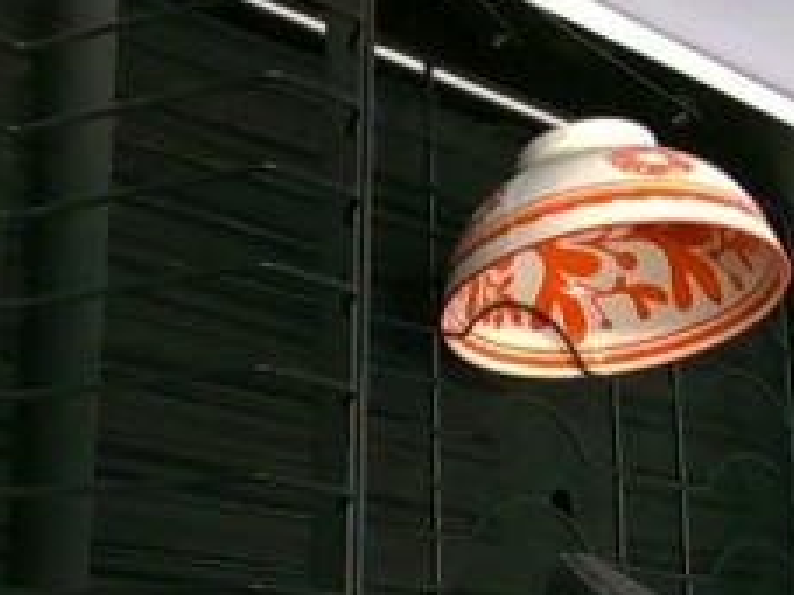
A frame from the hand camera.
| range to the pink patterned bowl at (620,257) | 50.3 cm |
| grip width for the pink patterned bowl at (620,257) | 10.4 cm |
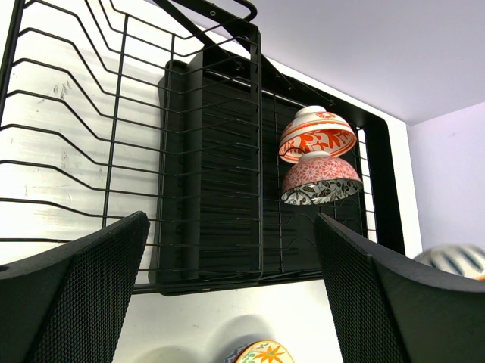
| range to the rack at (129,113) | 39.1 cm |
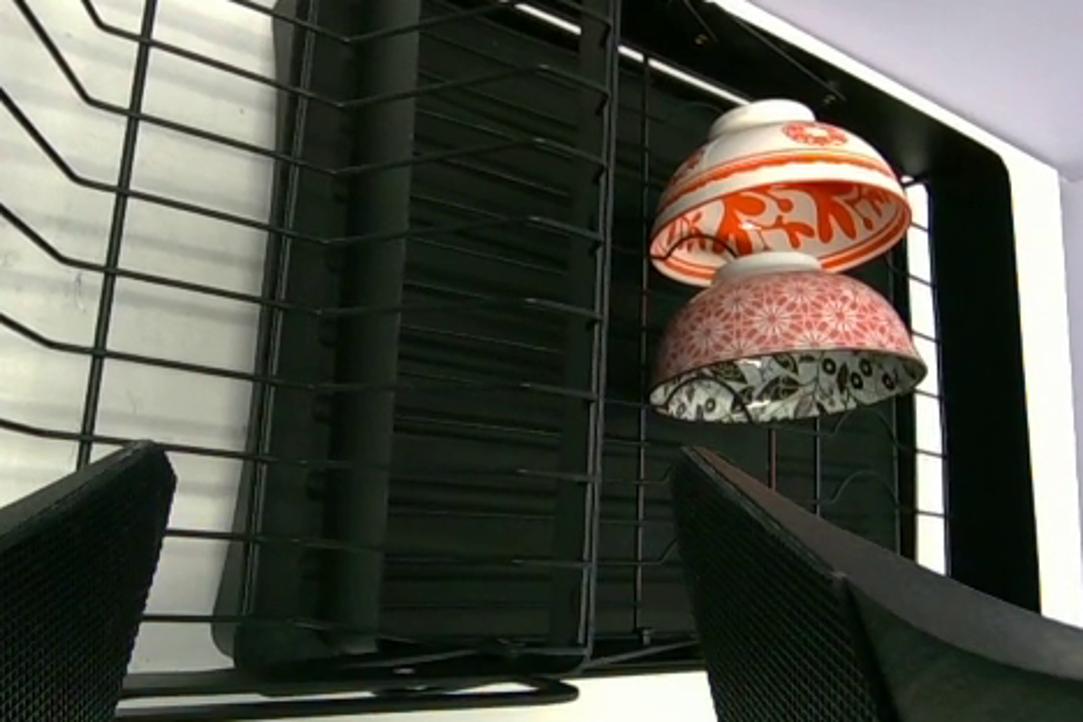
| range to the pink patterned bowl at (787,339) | 34.8 cm |
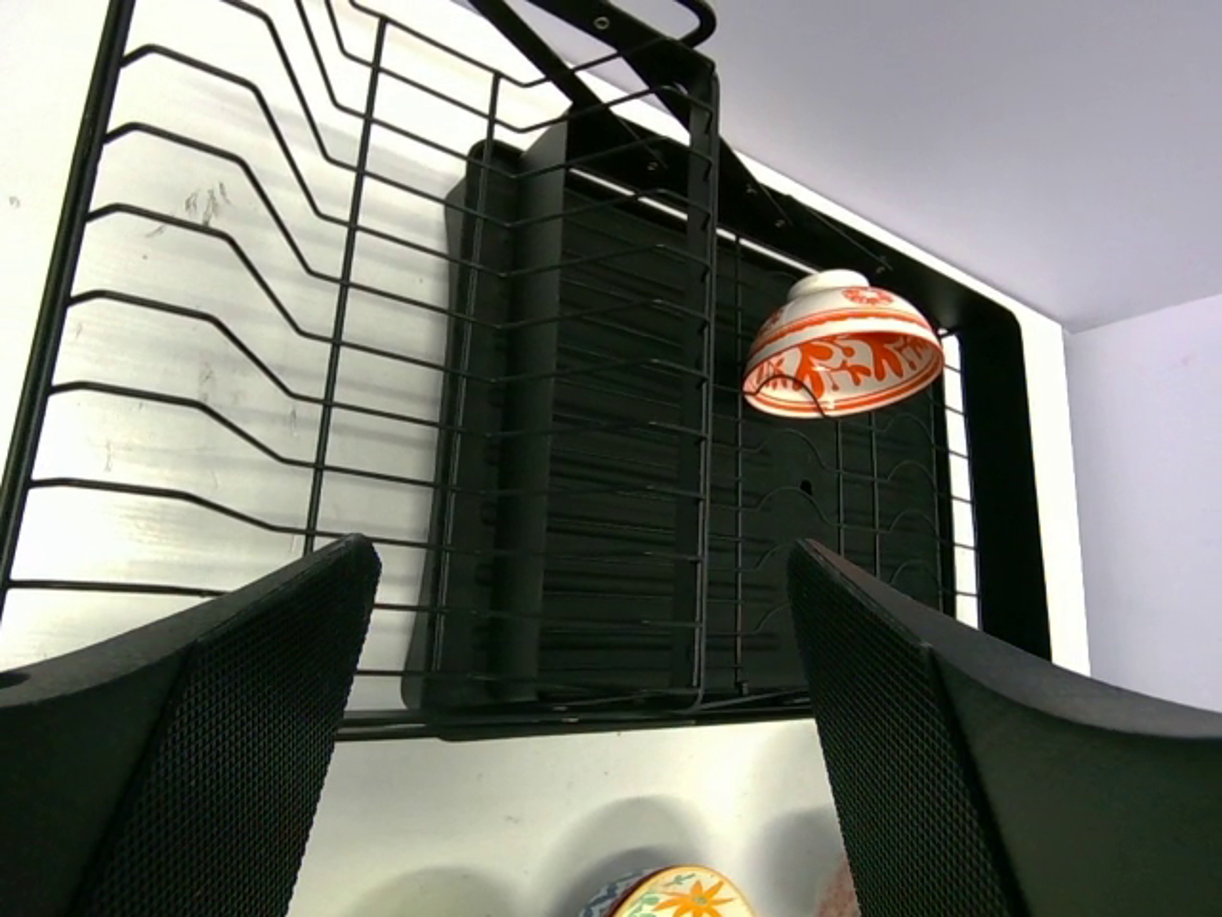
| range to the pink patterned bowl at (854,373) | 48.3 cm |
